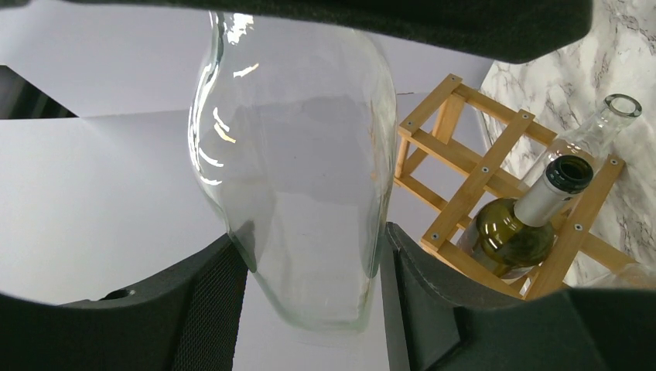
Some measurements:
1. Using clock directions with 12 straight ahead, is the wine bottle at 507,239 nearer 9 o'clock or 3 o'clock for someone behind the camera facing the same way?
3 o'clock
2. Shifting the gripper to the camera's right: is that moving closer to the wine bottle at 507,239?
Yes
